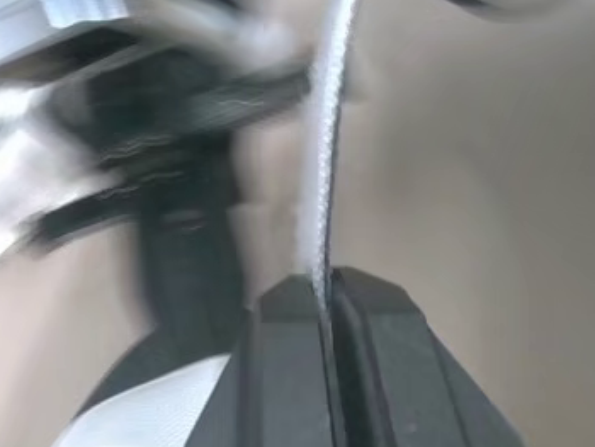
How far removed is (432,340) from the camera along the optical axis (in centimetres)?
7.3

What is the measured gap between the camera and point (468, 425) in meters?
0.06

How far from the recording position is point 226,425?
0.211 ft

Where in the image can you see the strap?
[335, 97]

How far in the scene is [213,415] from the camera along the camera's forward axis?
2.59 inches

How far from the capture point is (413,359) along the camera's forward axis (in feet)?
0.23

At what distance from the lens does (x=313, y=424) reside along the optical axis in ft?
0.21

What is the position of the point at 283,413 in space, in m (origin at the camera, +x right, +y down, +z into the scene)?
(-0.001, 0.018, 0.064)

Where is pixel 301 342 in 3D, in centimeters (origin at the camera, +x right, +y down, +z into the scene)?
(0.1, 1.3, 7.3)

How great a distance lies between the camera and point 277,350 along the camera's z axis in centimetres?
7.1

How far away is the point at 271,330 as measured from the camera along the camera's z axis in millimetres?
74
